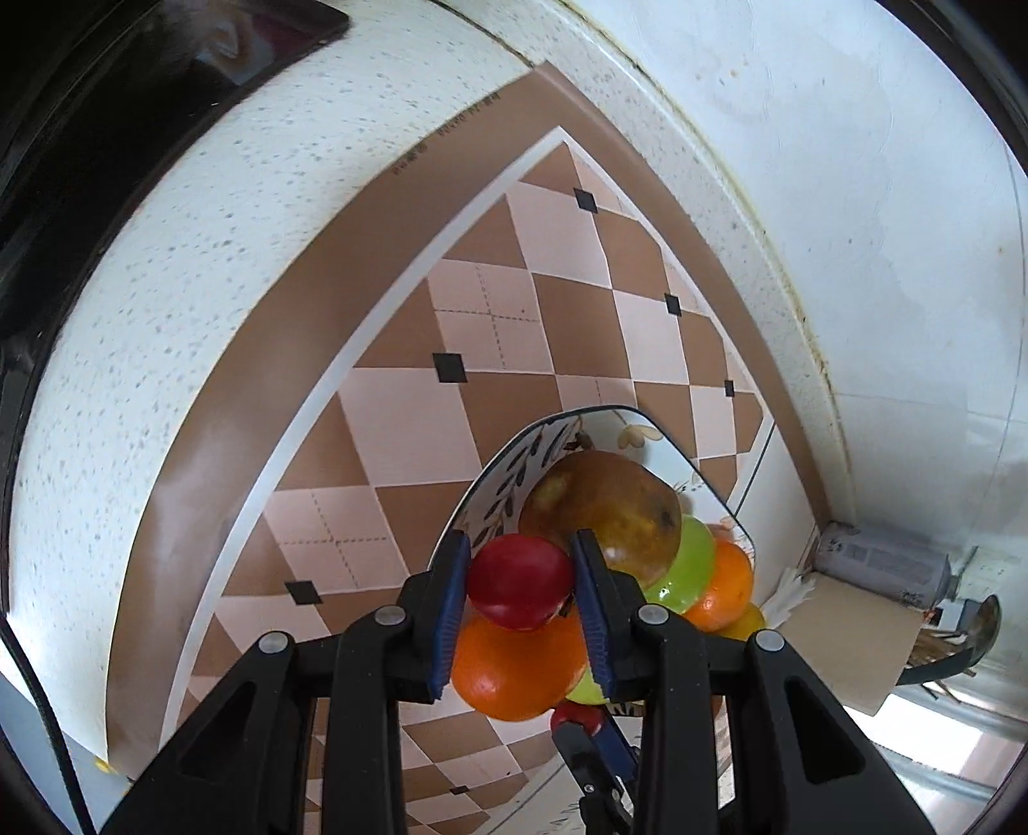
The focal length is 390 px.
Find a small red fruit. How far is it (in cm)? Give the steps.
Pixel: (519, 581)
Endpoints: (475, 556), (562, 606)
Size in the image = √((562 − 475)² + (606 − 556)²) = 100 px
True size ≈ 2.9 cm
Depth = focal length × true size ÷ size in the image = 390 × 2.9 ÷ 100 = 11.3 cm
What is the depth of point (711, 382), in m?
0.246
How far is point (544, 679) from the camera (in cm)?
12.4
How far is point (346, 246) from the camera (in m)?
0.136
